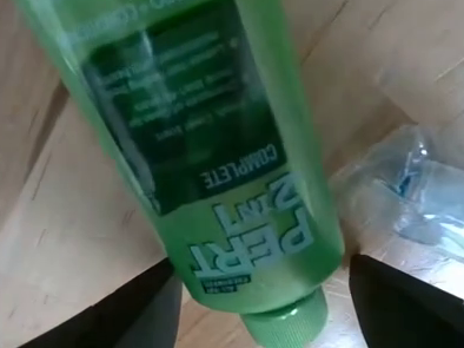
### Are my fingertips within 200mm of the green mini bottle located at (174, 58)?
yes

